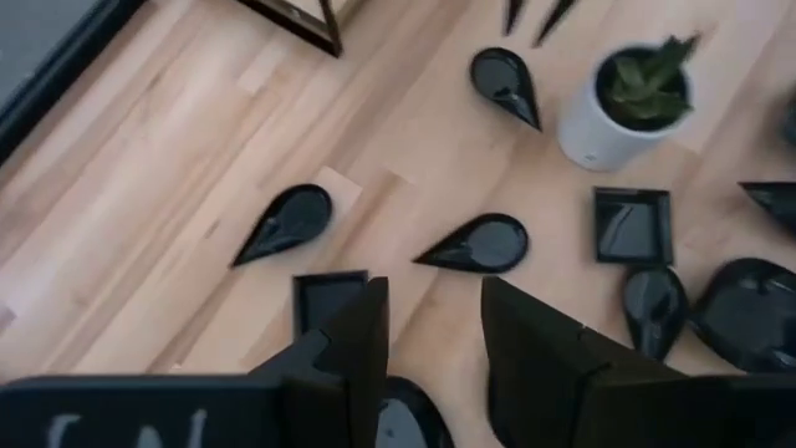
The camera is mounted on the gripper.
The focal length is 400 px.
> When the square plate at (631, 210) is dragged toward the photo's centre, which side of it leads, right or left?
left
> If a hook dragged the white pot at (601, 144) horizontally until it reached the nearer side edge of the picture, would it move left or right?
right
